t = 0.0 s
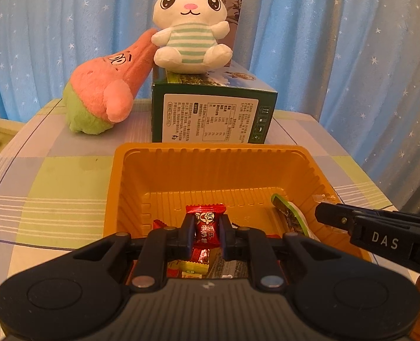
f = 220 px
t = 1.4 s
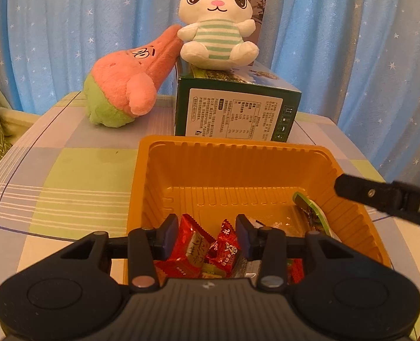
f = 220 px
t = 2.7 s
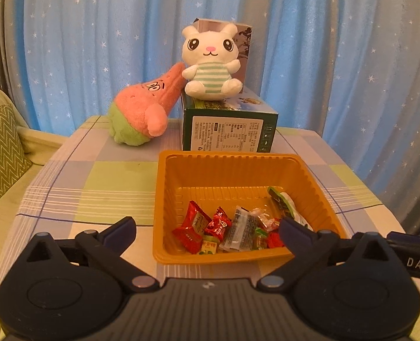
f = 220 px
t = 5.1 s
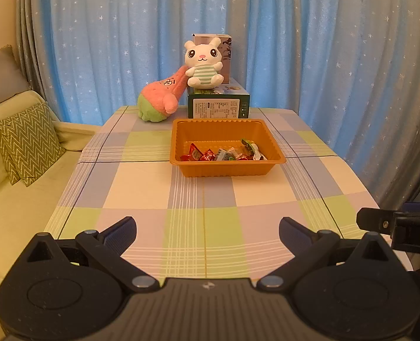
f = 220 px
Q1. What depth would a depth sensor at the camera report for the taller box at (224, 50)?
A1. about 0.708 m

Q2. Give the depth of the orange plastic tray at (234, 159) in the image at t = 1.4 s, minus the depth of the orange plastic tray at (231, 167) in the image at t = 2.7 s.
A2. -0.121 m

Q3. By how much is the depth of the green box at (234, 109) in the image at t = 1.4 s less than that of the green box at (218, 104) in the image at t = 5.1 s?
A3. 0.363 m

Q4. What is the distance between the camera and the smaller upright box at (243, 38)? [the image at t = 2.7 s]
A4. about 0.467 m

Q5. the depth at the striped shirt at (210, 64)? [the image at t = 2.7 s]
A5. about 0.411 m

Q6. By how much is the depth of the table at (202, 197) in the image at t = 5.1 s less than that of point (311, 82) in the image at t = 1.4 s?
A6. 0.136 m

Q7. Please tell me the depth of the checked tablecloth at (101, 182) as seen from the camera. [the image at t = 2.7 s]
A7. about 0.400 m

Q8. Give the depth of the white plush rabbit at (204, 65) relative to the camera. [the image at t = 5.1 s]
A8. about 0.653 m

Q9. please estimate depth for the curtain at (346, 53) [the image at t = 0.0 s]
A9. about 0.539 m

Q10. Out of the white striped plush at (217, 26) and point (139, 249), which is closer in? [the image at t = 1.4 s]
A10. point (139, 249)

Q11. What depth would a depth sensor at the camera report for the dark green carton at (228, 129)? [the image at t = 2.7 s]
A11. about 0.455 m

